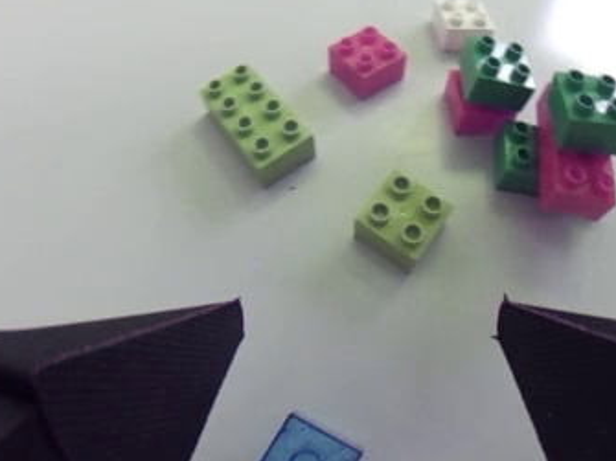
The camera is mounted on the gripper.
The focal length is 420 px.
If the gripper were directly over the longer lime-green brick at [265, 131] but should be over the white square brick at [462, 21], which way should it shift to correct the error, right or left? right
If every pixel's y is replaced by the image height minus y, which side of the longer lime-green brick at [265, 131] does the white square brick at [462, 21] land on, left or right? right
